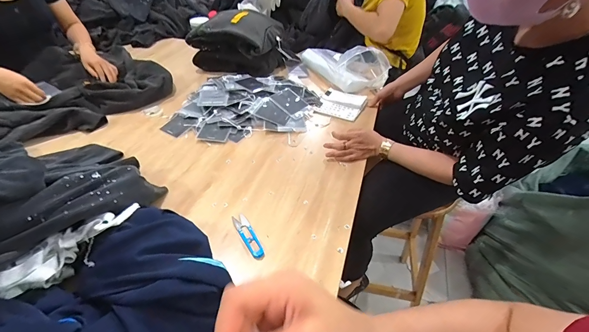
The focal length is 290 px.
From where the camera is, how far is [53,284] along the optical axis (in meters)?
0.48

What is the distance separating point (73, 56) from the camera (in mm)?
1080

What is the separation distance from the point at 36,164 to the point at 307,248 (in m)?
0.49

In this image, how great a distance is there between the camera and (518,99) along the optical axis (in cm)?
46.9

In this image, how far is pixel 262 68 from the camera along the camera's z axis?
1.11 metres

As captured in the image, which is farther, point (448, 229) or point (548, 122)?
point (448, 229)

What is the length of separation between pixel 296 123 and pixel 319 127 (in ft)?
0.24

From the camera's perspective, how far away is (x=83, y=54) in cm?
103.6

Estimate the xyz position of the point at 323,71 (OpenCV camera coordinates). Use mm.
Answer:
(109, -349, 1086)

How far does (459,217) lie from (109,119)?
1.47m

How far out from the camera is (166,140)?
0.84m

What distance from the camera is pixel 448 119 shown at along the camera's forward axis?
0.60 m

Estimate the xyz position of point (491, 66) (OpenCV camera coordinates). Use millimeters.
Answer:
(352, -177, 522)

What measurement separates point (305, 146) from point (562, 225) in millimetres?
967

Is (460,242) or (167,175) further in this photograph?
(460,242)

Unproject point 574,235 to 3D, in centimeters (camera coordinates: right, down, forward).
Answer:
(95.5, 23.6, 99.7)

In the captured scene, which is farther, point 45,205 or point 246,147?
point 246,147

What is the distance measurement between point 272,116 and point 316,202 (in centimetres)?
33.9

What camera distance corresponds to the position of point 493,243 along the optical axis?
128.6cm

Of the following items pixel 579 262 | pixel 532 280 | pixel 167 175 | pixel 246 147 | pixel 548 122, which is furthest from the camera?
pixel 532 280

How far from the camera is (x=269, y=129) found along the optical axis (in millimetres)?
860

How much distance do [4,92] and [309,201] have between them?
3.012 feet

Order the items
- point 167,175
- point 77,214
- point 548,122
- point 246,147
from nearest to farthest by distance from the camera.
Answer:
1. point 548,122
2. point 77,214
3. point 167,175
4. point 246,147
